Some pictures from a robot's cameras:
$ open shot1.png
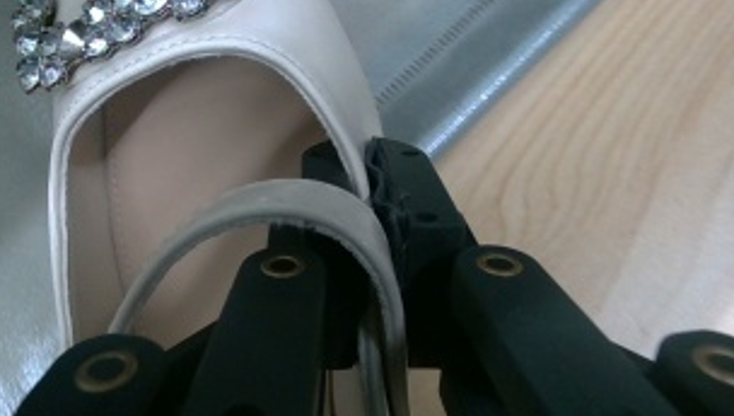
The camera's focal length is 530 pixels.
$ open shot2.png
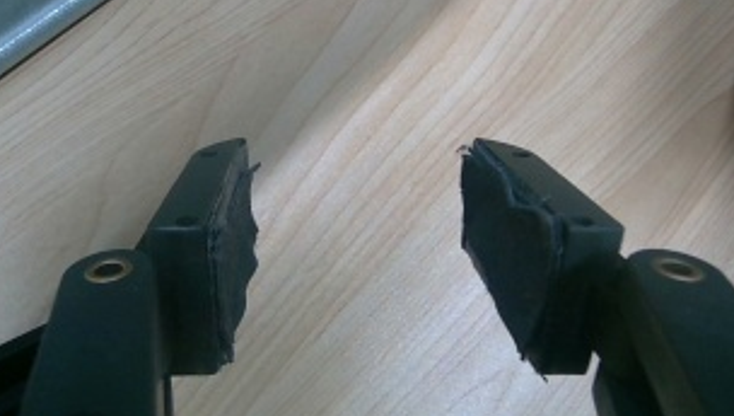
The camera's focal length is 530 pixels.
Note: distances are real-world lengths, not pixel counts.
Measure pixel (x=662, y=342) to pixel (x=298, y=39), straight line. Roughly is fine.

15 centimetres

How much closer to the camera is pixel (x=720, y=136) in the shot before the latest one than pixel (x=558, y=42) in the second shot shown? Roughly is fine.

4 centimetres

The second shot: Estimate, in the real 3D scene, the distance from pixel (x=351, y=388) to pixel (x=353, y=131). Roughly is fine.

8 centimetres

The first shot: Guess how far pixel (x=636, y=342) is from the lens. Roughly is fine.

15 centimetres

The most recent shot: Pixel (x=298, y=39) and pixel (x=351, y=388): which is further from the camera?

Pixel (x=298, y=39)

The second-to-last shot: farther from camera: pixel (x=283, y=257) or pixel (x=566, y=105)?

Pixel (x=566, y=105)

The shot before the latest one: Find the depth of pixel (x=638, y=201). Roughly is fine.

16 centimetres

